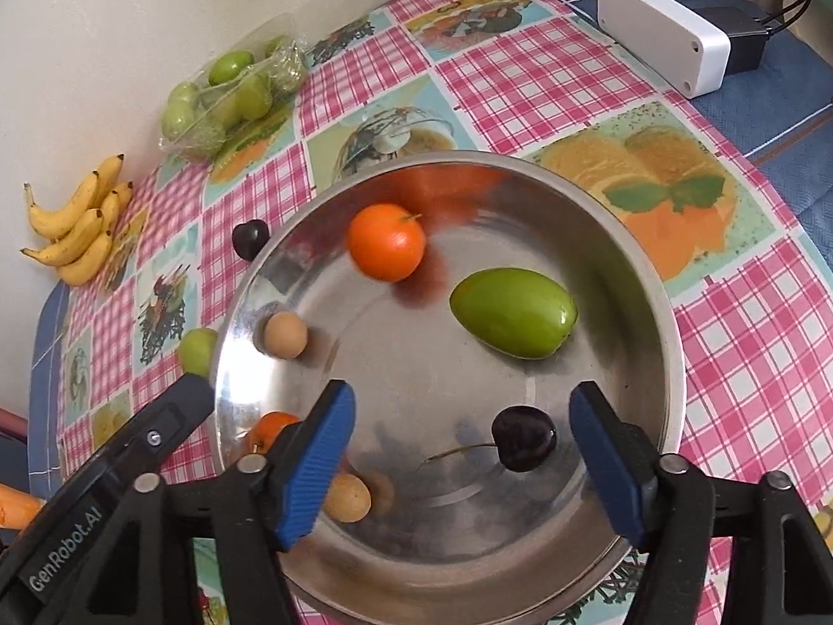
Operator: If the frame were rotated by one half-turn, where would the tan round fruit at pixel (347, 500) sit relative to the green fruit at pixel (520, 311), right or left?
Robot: Right
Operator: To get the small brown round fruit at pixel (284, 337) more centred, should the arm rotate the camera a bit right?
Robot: No
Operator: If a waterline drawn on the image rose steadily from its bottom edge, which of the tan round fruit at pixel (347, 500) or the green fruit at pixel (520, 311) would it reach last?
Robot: The green fruit
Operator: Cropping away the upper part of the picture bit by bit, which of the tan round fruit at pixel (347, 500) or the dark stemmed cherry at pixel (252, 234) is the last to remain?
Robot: The tan round fruit
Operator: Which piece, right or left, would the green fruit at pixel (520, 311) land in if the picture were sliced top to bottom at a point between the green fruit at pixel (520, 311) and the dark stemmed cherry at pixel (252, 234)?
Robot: Right
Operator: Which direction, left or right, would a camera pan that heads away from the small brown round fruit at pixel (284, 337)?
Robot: Right
